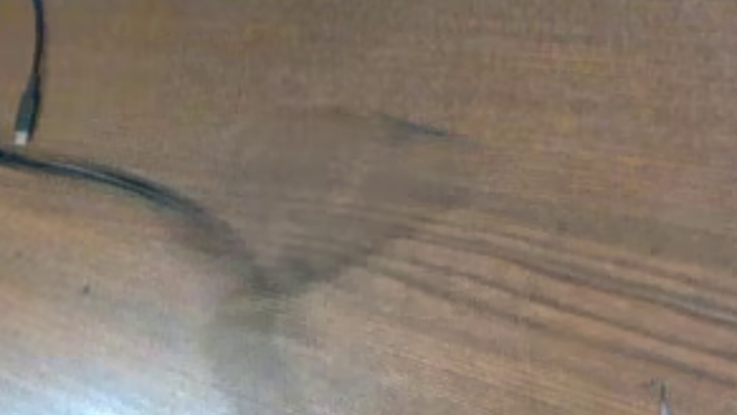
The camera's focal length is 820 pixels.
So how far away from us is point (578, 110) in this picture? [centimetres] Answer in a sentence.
The depth of point (578, 110) is 33.4 centimetres.
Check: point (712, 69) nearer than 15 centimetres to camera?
no
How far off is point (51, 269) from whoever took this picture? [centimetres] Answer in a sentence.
The distance from the camera to point (51, 269) is 45.3 centimetres.
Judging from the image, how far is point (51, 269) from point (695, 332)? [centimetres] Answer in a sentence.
The Euclidean distance from point (51, 269) to point (695, 332) measures 32.7 centimetres.
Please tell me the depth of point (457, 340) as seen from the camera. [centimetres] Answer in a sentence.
The depth of point (457, 340) is 34.6 centimetres.
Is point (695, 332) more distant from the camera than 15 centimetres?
yes
